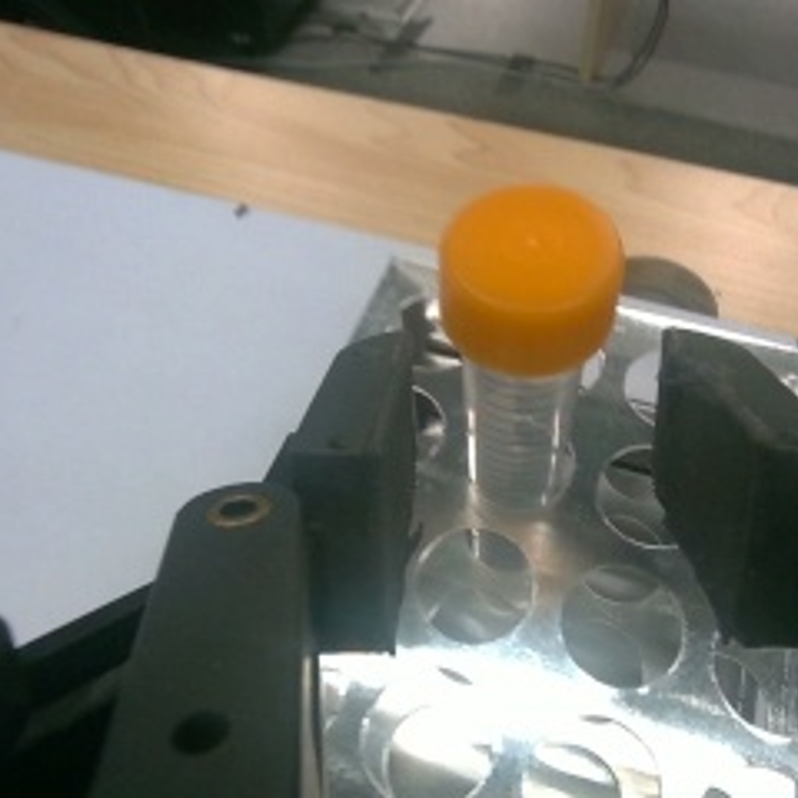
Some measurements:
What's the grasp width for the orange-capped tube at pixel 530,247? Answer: 1.7 centimeters
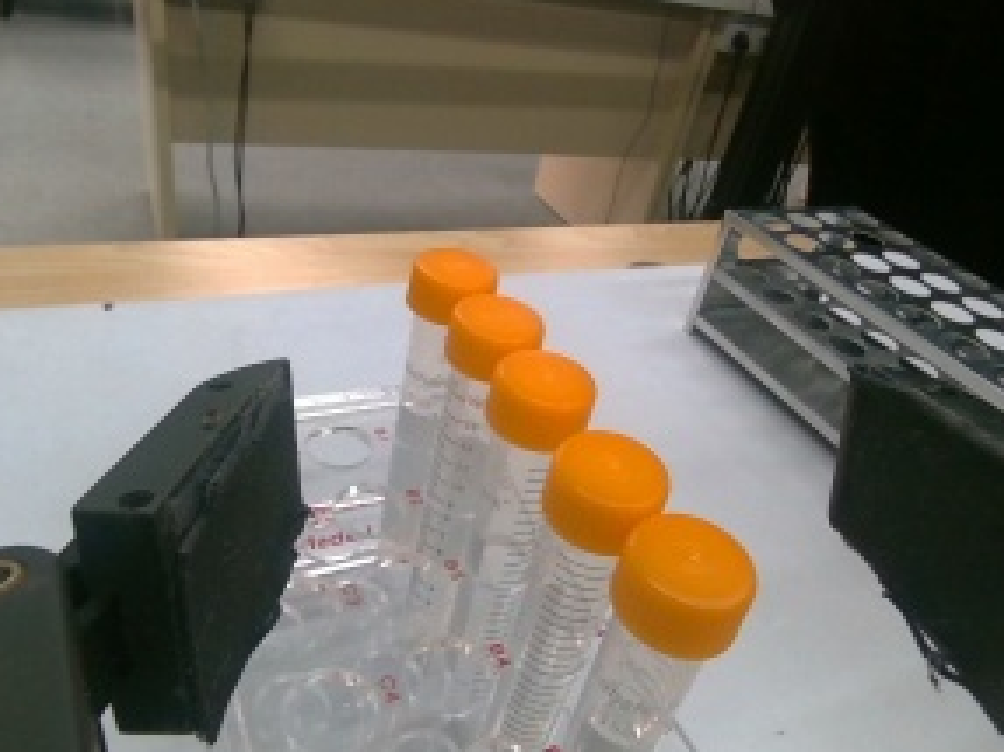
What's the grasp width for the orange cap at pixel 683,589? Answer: 2.0 centimeters
